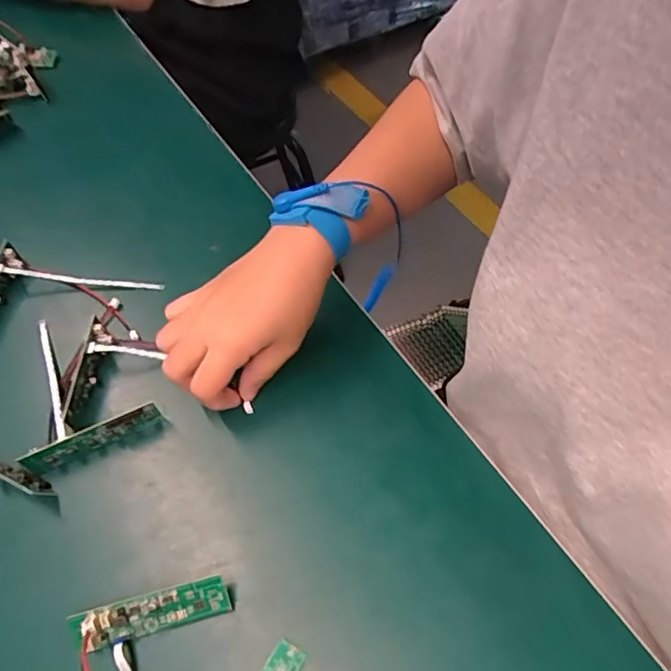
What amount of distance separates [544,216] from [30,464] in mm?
333

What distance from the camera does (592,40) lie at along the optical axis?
20.7 centimetres

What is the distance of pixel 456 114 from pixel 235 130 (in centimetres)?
63.8

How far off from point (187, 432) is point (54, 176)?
0.302 m

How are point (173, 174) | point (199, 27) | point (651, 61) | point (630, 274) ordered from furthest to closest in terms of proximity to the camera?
point (199, 27)
point (173, 174)
point (630, 274)
point (651, 61)

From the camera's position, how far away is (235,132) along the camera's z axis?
90.6cm

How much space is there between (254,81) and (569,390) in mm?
796

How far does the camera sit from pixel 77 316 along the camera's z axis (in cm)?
42.6

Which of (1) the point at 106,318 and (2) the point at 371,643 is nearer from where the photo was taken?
(2) the point at 371,643

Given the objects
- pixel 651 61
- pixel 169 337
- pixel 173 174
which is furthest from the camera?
pixel 173 174

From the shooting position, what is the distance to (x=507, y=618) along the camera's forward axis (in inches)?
11.07

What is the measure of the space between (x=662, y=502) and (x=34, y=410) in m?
0.405

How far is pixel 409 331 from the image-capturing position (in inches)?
40.98

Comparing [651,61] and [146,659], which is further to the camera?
[146,659]

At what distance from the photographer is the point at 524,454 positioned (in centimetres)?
31.4

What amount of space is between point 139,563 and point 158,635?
41mm

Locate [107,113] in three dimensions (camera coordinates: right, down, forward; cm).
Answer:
(-22.1, -21.8, 56.8)

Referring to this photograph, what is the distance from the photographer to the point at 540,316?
0.254 meters

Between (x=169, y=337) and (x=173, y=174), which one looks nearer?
(x=169, y=337)

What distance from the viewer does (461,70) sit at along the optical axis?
1.034 ft

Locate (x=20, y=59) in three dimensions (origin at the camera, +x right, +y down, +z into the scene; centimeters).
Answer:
(-29.8, -26.3, 56.3)

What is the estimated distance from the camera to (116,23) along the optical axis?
0.679m

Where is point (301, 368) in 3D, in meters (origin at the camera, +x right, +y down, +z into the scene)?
(-0.022, 0.026, 0.389)
